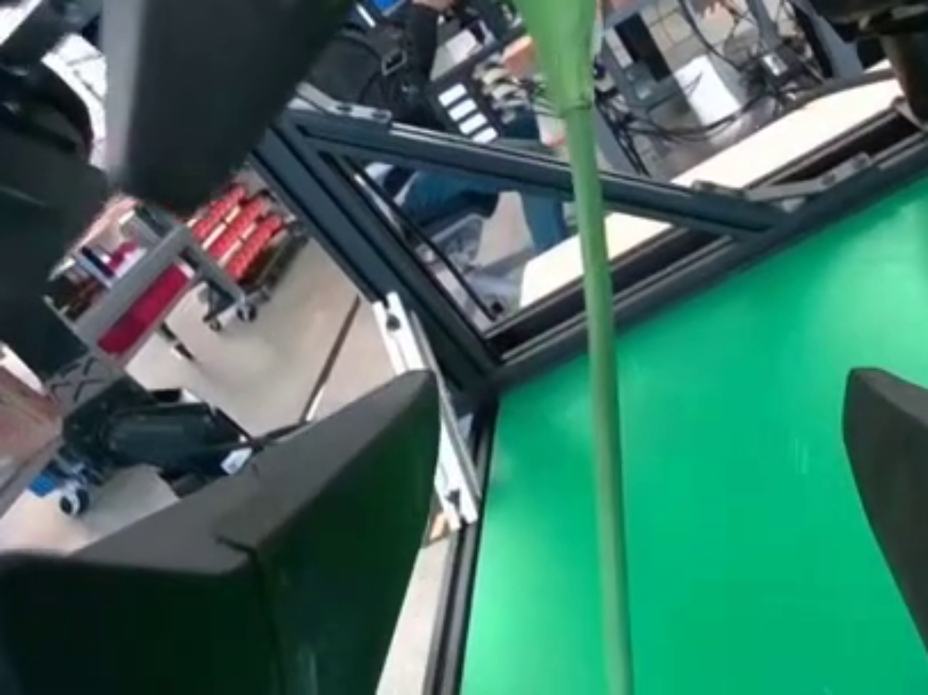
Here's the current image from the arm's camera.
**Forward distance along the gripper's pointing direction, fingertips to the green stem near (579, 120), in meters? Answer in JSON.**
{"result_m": 0.040}

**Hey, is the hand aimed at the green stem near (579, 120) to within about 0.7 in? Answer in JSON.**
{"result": false}

